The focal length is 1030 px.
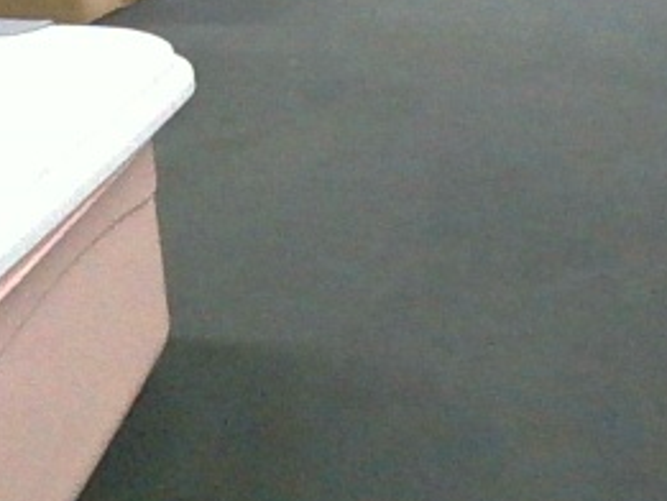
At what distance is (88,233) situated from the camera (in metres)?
0.43

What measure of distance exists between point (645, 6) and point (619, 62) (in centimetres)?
26.5

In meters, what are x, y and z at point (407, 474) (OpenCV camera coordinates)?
(0.033, 0.101, 0.456)

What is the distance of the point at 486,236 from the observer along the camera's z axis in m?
0.69

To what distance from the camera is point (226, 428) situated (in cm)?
50.2

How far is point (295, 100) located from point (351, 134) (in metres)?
0.11

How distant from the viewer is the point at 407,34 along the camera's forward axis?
46.31 inches

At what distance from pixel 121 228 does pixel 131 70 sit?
0.228 ft

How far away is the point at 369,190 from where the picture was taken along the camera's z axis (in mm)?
776

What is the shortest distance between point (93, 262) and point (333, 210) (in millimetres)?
321

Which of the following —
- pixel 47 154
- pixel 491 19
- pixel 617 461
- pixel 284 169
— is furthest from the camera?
pixel 491 19

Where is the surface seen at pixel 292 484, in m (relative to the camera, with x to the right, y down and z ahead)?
(-0.018, 0.105, 0.457)

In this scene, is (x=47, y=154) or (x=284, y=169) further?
(x=284, y=169)

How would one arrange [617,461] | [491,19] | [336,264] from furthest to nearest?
[491,19]
[336,264]
[617,461]

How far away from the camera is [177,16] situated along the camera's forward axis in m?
1.29

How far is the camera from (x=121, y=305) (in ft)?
1.56

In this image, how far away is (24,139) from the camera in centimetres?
39.8

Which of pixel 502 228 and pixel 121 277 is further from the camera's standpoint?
pixel 502 228

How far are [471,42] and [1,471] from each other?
2.866ft

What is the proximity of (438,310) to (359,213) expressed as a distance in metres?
0.16

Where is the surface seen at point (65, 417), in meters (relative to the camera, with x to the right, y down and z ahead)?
(-0.105, 0.067, 0.421)

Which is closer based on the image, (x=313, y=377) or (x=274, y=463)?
(x=274, y=463)

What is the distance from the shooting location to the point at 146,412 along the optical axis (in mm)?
519
